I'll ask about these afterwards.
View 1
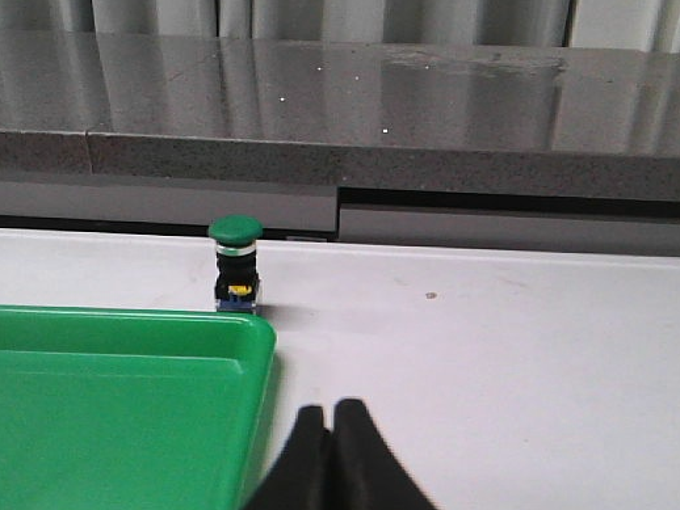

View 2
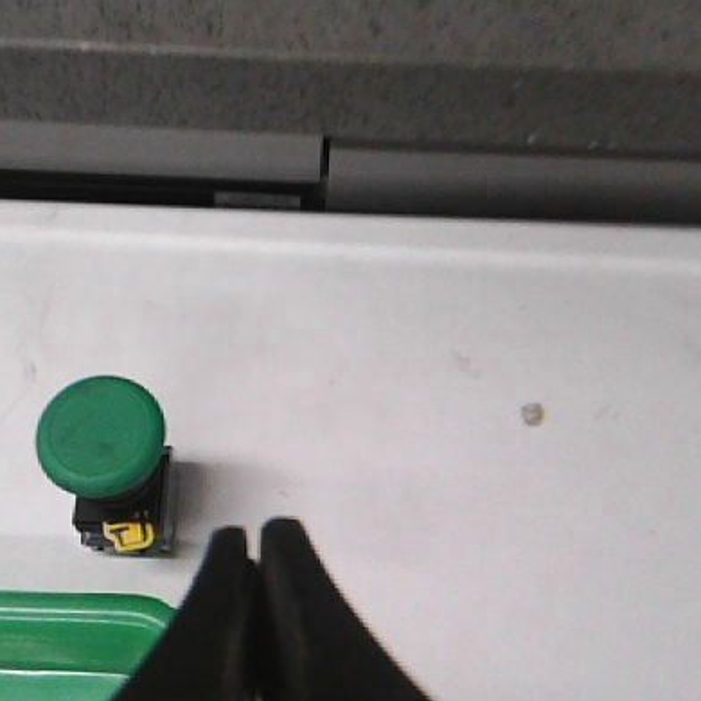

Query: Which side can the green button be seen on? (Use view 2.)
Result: Left
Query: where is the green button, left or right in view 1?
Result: Left
